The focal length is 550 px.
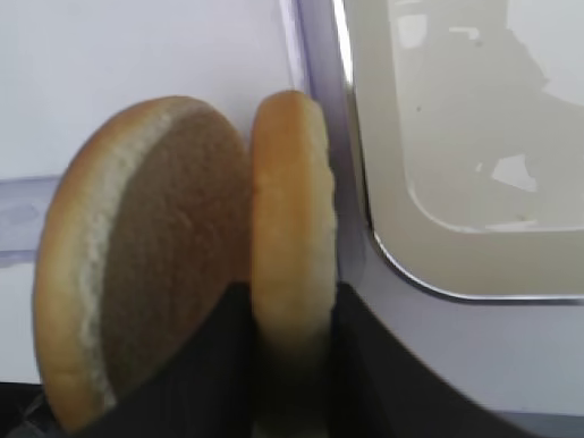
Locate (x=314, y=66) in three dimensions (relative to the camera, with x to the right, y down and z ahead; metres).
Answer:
(0.007, -0.047, 0.168)

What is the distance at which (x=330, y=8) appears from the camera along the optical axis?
16.0cm

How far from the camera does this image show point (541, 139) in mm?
159

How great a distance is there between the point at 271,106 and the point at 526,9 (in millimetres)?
79

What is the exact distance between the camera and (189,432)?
65 mm

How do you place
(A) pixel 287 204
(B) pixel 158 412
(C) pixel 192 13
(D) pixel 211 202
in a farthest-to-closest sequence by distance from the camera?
(C) pixel 192 13 > (D) pixel 211 202 > (A) pixel 287 204 > (B) pixel 158 412

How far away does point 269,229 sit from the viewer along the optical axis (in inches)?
4.00

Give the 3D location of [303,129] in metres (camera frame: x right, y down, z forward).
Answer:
(0.002, -0.018, 0.110)

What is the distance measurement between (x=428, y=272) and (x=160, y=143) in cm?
8.5

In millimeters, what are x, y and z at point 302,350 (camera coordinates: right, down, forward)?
(2, 23, 100)

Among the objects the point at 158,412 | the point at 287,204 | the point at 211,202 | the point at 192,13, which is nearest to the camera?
the point at 158,412

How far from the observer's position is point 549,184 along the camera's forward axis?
164 millimetres

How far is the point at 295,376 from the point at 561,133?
107 mm

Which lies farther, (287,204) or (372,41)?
(372,41)

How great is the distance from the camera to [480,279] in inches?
6.34

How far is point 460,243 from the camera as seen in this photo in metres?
0.17

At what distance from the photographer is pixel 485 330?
19.0cm

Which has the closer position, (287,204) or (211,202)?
(287,204)

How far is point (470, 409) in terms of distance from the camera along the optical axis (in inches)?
2.83

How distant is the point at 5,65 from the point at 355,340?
16.9 cm

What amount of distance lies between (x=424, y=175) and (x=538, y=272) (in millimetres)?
42

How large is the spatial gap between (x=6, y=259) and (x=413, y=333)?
16.6 cm

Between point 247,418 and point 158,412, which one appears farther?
point 247,418
